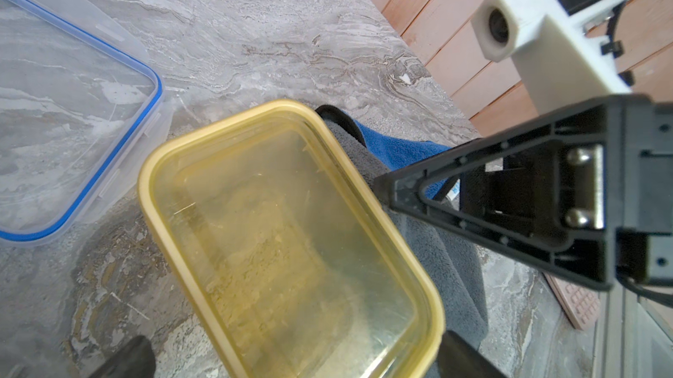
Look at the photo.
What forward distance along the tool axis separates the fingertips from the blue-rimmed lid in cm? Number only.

13.3

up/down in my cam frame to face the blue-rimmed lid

up

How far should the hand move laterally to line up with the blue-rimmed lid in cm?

18.3 left

